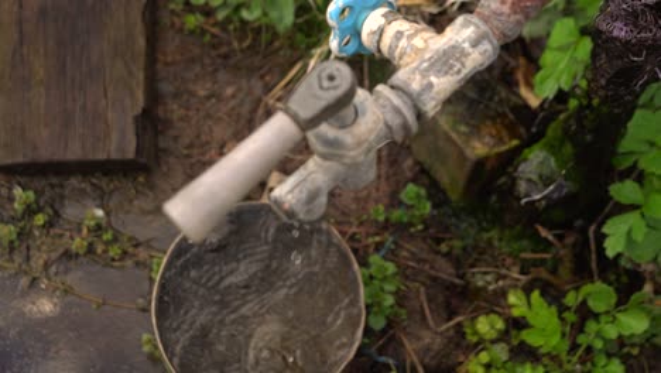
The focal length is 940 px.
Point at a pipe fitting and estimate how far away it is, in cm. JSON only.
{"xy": [447, 64], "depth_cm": 62.1}
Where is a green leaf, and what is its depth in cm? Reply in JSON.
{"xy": [562, 58], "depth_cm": 73.6}
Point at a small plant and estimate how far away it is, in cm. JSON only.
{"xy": [382, 291], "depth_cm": 89.3}
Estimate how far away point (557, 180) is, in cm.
84.0
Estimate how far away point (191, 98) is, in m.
0.98
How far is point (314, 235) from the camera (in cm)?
83.9
